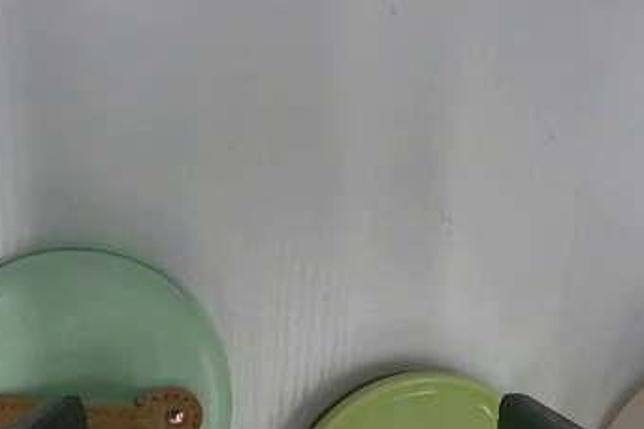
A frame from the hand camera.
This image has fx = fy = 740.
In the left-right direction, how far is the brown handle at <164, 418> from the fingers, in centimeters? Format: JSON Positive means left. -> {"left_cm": 4.2}
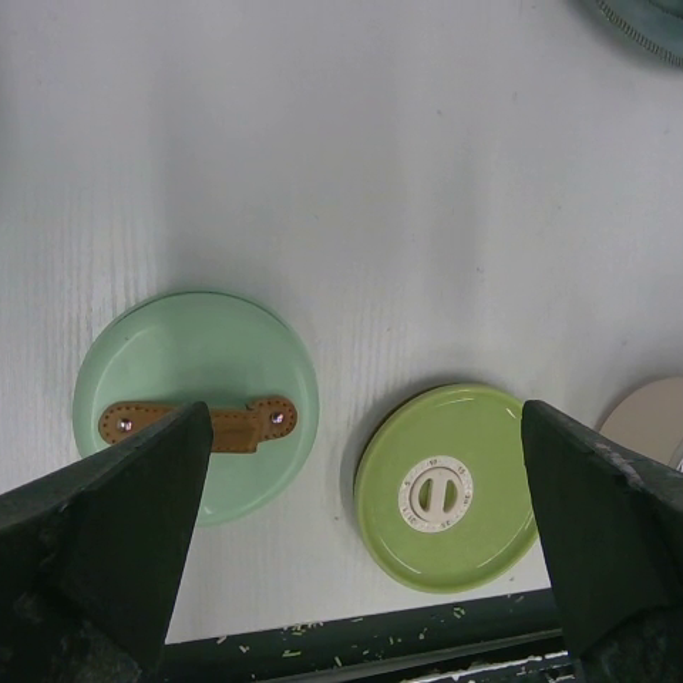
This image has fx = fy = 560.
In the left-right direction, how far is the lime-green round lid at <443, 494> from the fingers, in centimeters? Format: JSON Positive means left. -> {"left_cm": -4.1}
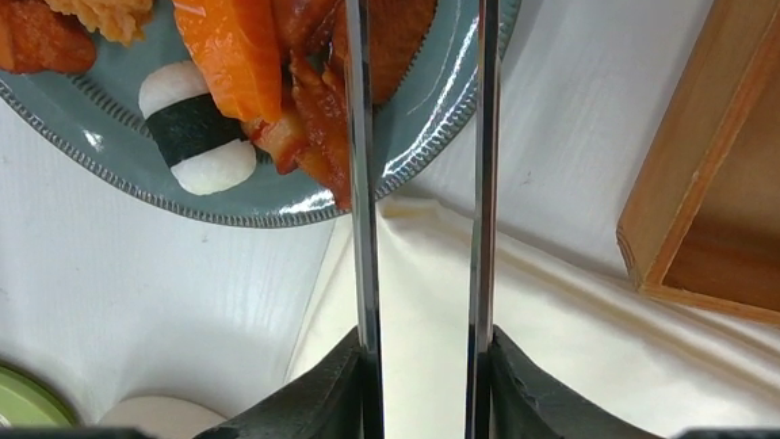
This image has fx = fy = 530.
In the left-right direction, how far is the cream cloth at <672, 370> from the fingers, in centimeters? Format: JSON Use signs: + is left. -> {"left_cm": -11.2}
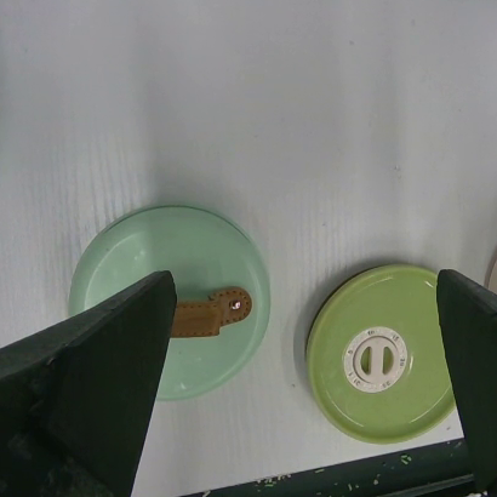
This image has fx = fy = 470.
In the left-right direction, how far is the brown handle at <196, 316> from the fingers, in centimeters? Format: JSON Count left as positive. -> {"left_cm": 5.5}
